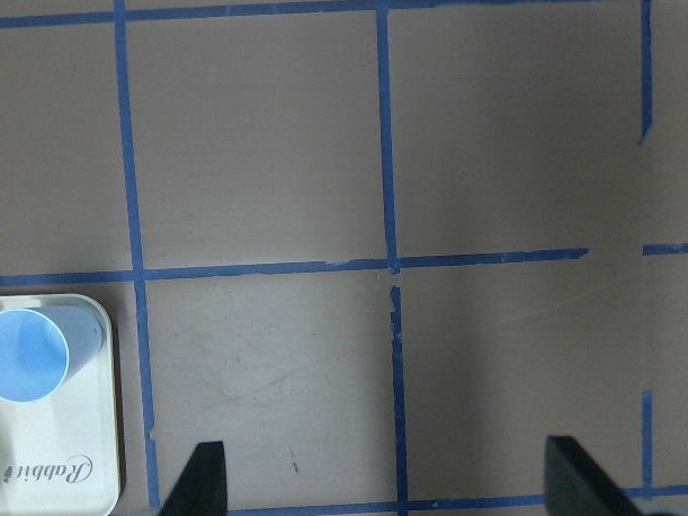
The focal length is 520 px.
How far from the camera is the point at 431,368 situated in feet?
1.647

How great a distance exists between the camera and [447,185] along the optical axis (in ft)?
1.612

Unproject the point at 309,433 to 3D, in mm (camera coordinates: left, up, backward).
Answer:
(34, -170, -504)

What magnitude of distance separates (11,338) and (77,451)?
131mm

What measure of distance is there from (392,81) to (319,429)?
1.106 feet

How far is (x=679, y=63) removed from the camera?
0.487 m

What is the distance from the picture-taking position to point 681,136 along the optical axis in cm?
49.2

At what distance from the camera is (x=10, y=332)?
44.4cm

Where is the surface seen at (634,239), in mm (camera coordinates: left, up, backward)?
(-276, 18, -497)

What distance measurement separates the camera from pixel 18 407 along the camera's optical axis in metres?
0.497

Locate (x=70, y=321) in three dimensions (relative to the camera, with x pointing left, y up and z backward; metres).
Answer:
(0.229, -0.053, -0.436)

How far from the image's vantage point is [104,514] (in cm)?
49.3

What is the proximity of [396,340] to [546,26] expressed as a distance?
324 millimetres

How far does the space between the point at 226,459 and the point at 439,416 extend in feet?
0.691

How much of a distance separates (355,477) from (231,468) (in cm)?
12.1

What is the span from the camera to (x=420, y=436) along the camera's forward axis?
50.6 cm

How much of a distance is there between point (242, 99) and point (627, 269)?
39.7 cm

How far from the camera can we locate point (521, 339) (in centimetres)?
50.1
